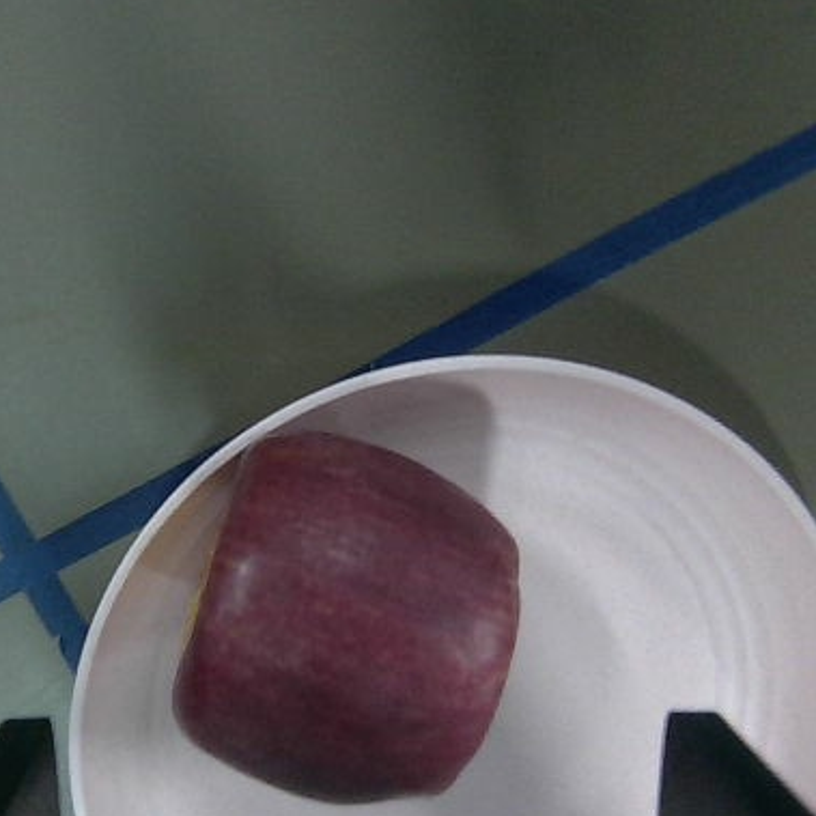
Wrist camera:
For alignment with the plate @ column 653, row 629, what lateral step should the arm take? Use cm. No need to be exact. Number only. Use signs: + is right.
8
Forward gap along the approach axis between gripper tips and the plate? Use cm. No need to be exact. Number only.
11
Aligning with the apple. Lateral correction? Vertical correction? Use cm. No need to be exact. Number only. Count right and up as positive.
(0, 1)
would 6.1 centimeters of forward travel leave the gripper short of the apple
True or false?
False.
